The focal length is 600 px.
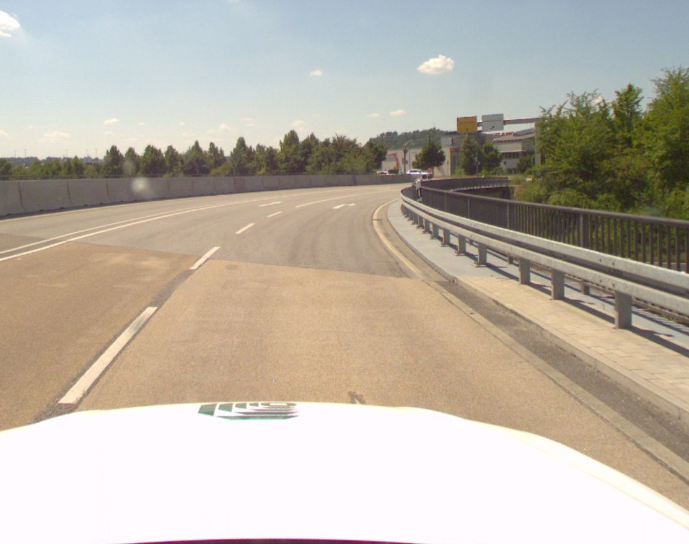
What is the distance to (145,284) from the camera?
27.3ft

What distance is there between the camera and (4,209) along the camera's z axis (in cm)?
1802

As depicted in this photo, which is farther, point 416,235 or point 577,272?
point 416,235

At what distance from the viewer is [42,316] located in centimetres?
625

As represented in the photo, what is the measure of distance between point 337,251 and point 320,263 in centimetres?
177

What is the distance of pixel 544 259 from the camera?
24.4 feet

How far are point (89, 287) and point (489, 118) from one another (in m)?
74.5

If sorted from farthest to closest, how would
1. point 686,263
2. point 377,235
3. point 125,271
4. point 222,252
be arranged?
point 377,235, point 222,252, point 125,271, point 686,263

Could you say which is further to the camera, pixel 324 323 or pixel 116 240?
pixel 116 240

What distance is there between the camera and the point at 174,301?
7270 millimetres

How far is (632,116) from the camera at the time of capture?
59.2 m

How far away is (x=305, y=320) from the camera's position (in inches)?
262

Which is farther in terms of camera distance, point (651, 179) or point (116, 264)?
point (651, 179)

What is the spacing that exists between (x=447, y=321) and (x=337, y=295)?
175 cm

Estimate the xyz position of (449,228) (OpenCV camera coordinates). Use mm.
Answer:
(1844, -848, 11768)

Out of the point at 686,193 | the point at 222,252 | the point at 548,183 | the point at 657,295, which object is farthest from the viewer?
the point at 548,183

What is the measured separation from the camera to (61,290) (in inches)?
300

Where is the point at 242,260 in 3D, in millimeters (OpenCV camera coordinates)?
(-1940, -204, 10959)

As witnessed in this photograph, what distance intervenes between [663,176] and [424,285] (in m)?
52.7

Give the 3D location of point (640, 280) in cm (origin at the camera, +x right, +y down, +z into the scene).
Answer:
(246, 2, 578)

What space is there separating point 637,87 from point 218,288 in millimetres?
62346

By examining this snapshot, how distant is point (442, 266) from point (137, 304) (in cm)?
512

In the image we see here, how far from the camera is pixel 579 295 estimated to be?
779 centimetres
